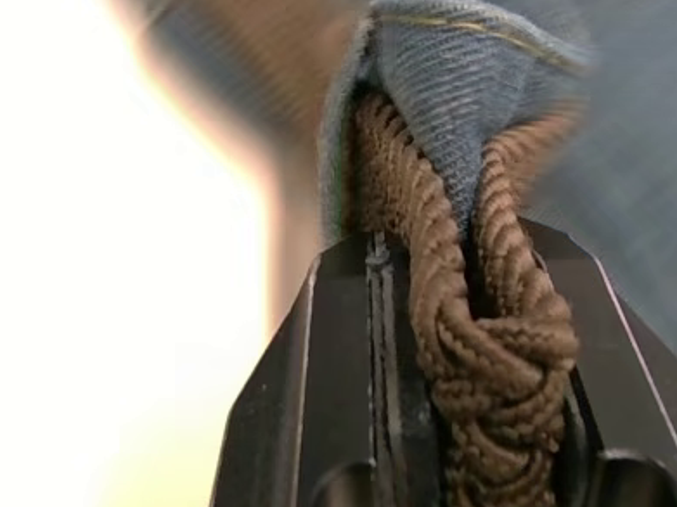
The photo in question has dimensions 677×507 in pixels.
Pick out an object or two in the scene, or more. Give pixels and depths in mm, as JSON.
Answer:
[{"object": "braided belt", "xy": [485, 343], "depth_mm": 59}]

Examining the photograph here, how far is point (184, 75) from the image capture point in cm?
20.0

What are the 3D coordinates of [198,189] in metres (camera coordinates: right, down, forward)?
(-0.036, -0.017, 0.178)

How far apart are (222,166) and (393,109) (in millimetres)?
105

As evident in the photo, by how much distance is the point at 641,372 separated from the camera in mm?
60

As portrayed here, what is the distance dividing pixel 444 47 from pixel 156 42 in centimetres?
15.1

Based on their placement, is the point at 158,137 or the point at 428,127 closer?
the point at 428,127

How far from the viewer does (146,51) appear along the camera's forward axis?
207mm

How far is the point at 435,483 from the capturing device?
5.7 cm

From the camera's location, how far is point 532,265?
0.068 meters

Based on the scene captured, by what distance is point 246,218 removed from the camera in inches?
6.75

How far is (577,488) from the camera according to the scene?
0.057 m

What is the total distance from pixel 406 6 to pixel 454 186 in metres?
0.024

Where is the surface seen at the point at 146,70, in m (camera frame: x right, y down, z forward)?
(-0.057, -0.055, 0.203)

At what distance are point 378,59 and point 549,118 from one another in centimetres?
2.5

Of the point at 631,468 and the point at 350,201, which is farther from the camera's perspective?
the point at 350,201

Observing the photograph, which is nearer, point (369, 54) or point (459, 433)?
point (459, 433)

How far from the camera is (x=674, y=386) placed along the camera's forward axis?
0.060 metres
